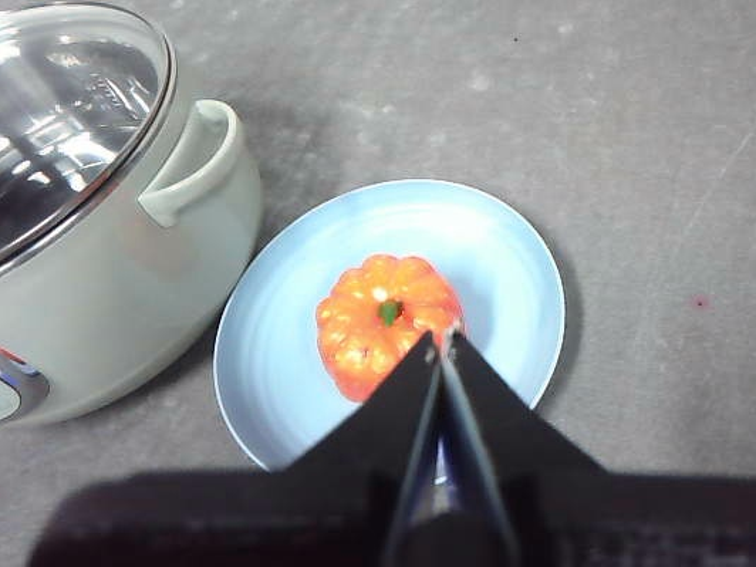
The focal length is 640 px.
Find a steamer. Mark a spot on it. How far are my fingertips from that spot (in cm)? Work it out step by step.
Where the fingertips would meet: at (441, 347), depth ~ 13.4 cm
Steamer: at (104, 283), depth ~ 31.5 cm
Forward = object depth - fingertip depth = 31.5 - 13.4 = 18.1 cm
Right of the fingertips ~ -16.5 cm
Down from the fingertips ~ 0.3 cm
Total distance = sqrt(forward**2 + right**2 + down**2) = sqrt(18.1**2 + (-16.5)**2 + 0.3**2) = 24.5 cm
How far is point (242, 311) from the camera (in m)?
0.385
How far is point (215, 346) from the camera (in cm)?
39.8
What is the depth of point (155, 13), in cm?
66.4
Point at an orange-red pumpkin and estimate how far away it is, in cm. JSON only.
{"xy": [390, 323], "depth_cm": 31.6}
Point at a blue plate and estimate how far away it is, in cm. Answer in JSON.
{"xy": [510, 256], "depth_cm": 38.7}
